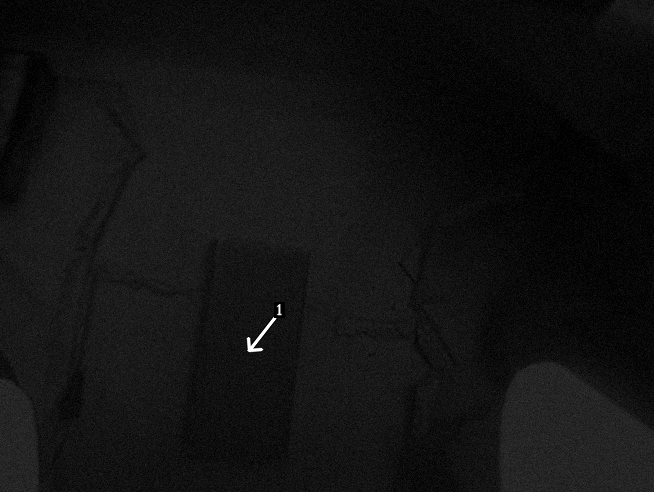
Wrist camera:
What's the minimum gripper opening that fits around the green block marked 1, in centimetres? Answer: 3.1
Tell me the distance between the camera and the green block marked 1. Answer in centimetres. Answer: 17.4
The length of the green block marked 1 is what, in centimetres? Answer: 6.2
